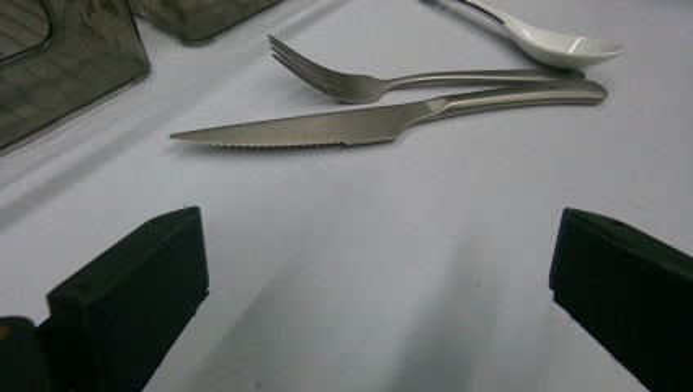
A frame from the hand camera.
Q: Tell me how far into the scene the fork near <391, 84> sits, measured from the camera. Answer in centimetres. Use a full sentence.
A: The estimated depth of the fork near <391, 84> from the camera is 19.1 centimetres.
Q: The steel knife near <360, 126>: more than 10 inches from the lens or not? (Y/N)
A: N
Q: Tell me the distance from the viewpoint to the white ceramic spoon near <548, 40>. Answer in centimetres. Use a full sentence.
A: The depth of the white ceramic spoon near <548, 40> is 21.7 centimetres.
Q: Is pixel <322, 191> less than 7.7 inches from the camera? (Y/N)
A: Y
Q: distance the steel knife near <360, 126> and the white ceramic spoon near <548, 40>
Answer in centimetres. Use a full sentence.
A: In the real scene, the steel knife near <360, 126> and the white ceramic spoon near <548, 40> are separated by 14.4 centimetres, point to point.
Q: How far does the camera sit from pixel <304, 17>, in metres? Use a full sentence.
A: From the viewpoint of this photo, pixel <304, 17> is 0.228 metres away.
